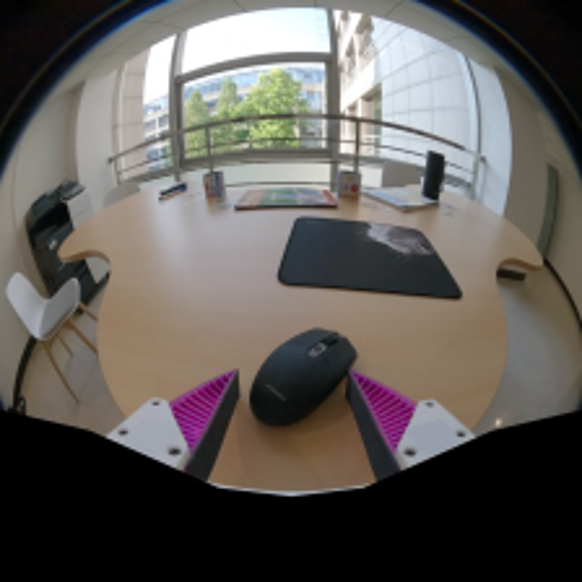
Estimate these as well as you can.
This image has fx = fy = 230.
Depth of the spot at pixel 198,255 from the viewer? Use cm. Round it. 38 cm.
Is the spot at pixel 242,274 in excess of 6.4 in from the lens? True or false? True
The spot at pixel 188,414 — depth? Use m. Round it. Close to 0.09 m.
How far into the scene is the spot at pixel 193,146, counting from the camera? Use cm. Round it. The depth is 176 cm.
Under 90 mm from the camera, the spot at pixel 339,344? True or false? False
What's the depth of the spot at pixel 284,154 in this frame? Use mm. Close to 1778 mm.
